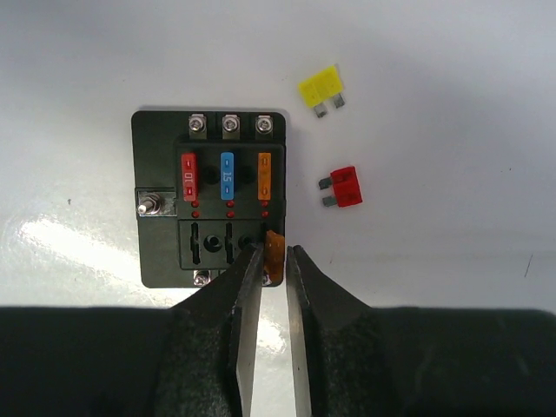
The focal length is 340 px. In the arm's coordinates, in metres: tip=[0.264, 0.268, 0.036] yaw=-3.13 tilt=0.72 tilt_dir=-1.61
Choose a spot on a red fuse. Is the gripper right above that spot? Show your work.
Red fuse: at (342, 180)
Going straight down, the gripper lands at: (267, 252)
Error right in the picture ≈ 0.037 m
Error up in the picture ≈ 0.030 m
Picture right, in the arm's axes = (cos(yaw), sin(yaw)) = (cos(-3.13), sin(-3.13)) = (-1.000, -0.012)
Picture up, in the arm's axes = (-sin(yaw), cos(yaw)) = (0.012, -1.000)
Move = error right × picture right + error up × picture up = 0.037 × (-1.000, -0.012) + 0.030 × (0.012, -1.000) = (-0.037, -0.030) m
Goal = tip + move = (0.264, 0.268) + (-0.037, -0.030) = (0.227, 0.238) m
Distance to move = √((-0.037)² + (-0.030)²) = 0.048 m
Lined up (within 0.02 m)? 0.048 ≥ 0.02, so no
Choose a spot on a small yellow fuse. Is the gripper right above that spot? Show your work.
Small yellow fuse: at (323, 86)
Going straight down, the gripper lands at: (267, 252)
Error right in the picture ≈ 0.027 m
Error up in the picture ≈ 0.075 m
Picture right, in the arm's axes = (cos(yaw), sin(yaw)) = (cos(-3.13), sin(-3.13)) = (-1.000, -0.012)
Picture up, in the arm's axes = (-sin(yaw), cos(yaw)) = (0.012, -1.000)
Move = error right × picture right + error up × picture up = 0.027 × (-1.000, -0.012) + 0.075 × (0.012, -1.000) = (-0.026, -0.075) m
Goal = tip + move = (0.264, 0.268) + (-0.026, -0.075) = (0.238, 0.193) m
Distance to move = √((-0.026)² + (-0.075)²) = 0.079 m
Lined up (within 0.02 m)? 0.079 ≥ 0.02, so no
